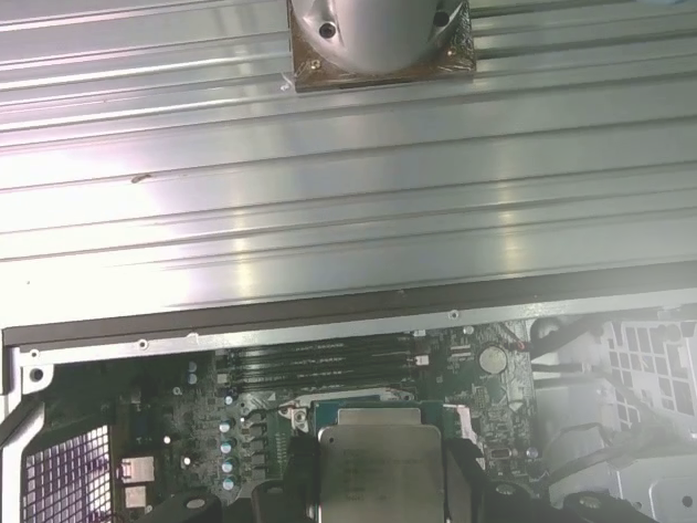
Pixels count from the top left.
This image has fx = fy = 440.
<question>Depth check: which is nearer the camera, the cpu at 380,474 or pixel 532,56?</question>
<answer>the cpu at 380,474</answer>
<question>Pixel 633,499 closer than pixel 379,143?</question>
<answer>yes</answer>
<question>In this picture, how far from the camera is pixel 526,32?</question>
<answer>roughly 39.4 centimetres</answer>
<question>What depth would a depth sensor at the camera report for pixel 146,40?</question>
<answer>roughly 40.7 centimetres</answer>
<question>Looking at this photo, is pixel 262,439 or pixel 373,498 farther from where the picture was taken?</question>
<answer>pixel 262,439</answer>
